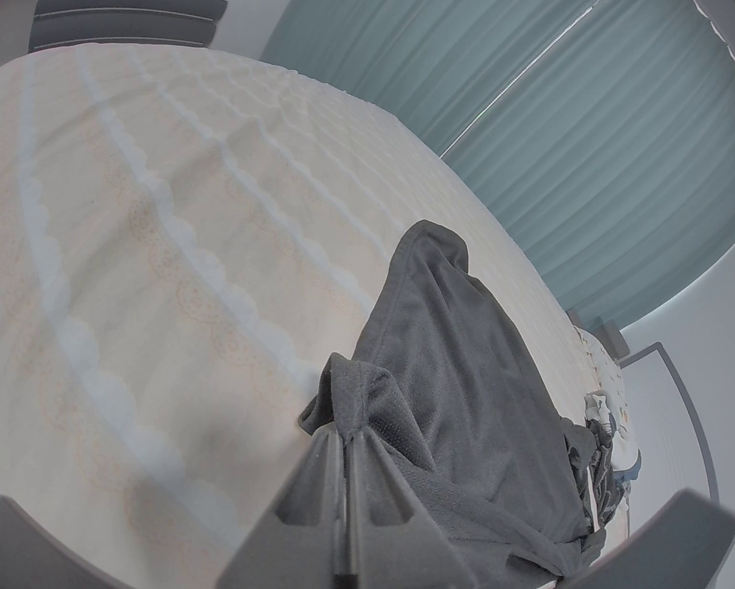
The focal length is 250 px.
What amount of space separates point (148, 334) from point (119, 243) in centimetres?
5.3

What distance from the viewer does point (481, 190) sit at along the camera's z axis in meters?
1.38

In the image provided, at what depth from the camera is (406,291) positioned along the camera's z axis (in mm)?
213

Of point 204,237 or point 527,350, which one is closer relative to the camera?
point 204,237

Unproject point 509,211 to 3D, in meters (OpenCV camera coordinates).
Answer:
(0.869, -0.504, 1.368)

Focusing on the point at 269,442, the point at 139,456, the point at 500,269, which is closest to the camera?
the point at 139,456

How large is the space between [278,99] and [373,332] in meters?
0.39

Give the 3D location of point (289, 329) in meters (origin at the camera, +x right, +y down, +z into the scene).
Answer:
(-0.043, 0.019, 0.130)

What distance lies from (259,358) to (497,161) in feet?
5.34

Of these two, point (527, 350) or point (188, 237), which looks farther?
point (527, 350)

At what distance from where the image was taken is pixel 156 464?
0.193 feet

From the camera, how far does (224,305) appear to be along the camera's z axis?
0.11 metres

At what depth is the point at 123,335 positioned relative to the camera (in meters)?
0.07

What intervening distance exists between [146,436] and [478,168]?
1677 millimetres

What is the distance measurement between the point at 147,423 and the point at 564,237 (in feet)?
5.99

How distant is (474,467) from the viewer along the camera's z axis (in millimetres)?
147

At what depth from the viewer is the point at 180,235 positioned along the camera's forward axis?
11.3 cm

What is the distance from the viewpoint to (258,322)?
0.12 m

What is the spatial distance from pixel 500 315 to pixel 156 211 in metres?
0.38

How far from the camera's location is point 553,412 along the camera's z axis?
0.912 feet

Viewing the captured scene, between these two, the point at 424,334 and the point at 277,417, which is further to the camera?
the point at 424,334

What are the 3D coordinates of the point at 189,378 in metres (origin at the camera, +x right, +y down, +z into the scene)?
(-0.074, 0.036, 0.084)

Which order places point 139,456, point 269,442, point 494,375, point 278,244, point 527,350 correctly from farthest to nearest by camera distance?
1. point 527,350
2. point 494,375
3. point 278,244
4. point 269,442
5. point 139,456
